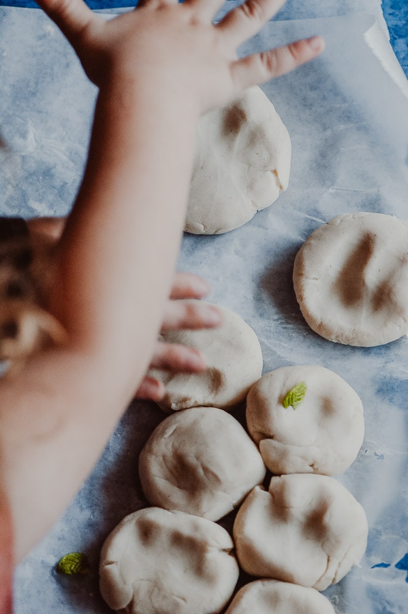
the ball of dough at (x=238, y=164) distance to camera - 40.6 cm.
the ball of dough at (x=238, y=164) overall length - 6.7 cm.
